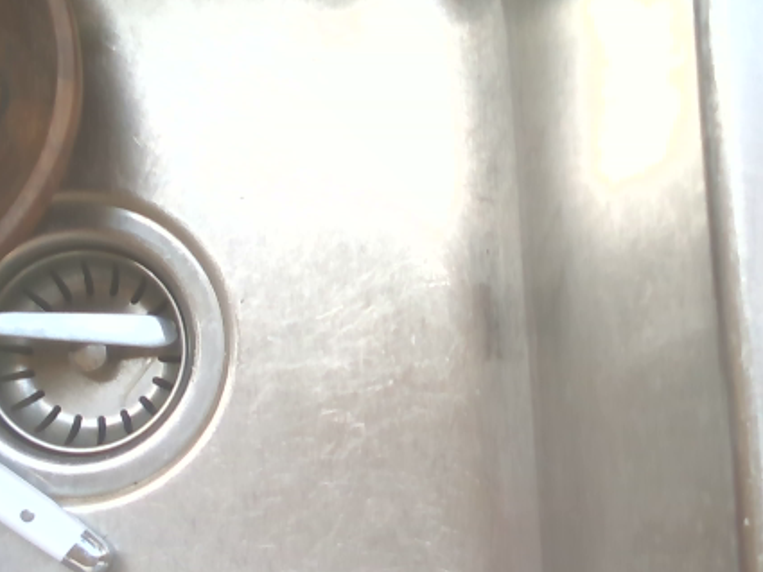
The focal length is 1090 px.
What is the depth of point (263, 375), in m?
0.425
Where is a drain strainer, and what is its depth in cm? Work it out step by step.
Pixel: (88, 398)
Edge pixels: (77, 251), (89, 452)
Size in the image = √((89 - 77)² + (452 - 251)²) = 201 px
Actual size ≈ 8.0 cm
Distance from the camera = focal length × actual size / size in the image = 1090 × 8.0 / 201 = 43.4 cm
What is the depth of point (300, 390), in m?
0.424
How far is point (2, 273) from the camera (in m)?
0.427
